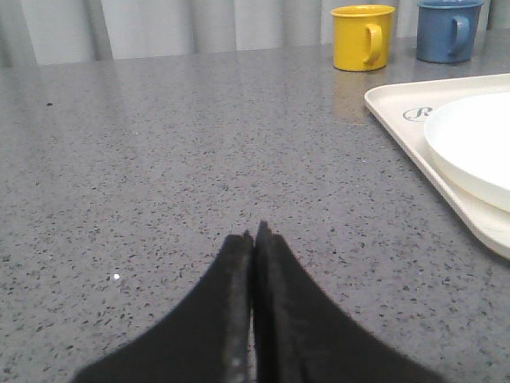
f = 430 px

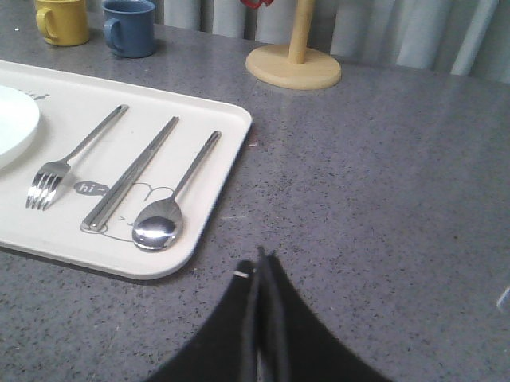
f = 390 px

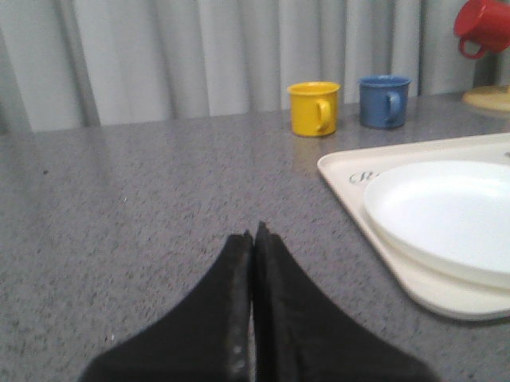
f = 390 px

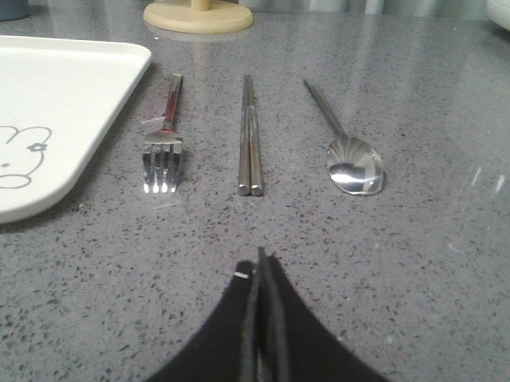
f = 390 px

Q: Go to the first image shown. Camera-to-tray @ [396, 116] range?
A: 39.1 centimeters
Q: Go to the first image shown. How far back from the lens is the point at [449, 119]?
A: 34.2 centimeters
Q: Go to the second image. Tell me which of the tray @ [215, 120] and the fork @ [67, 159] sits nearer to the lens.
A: the fork
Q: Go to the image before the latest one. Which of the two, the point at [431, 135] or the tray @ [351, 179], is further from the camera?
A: the point at [431, 135]
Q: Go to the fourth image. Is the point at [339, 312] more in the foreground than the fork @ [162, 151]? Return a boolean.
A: true
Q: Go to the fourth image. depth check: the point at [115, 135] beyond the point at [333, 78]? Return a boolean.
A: false
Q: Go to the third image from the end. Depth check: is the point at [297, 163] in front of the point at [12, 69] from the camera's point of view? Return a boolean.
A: true
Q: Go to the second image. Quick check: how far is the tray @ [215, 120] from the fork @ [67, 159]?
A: 17.1 centimeters
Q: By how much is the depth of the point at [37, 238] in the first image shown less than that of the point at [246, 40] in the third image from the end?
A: 43.1 centimeters
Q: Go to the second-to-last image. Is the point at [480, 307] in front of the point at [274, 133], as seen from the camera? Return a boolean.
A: true
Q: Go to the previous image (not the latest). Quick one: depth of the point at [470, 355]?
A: 21.5 centimeters
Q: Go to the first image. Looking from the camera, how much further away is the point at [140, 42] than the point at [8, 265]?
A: 43.5 centimeters
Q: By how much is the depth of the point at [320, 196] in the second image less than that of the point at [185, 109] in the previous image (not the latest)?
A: 36.8 centimeters
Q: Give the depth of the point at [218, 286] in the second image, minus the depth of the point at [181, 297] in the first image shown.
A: 7.2 centimeters
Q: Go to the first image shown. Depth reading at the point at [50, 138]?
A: 41.0 centimeters
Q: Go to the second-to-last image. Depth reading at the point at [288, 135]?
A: 59.7 centimeters
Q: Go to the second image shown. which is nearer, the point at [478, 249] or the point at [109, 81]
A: the point at [478, 249]
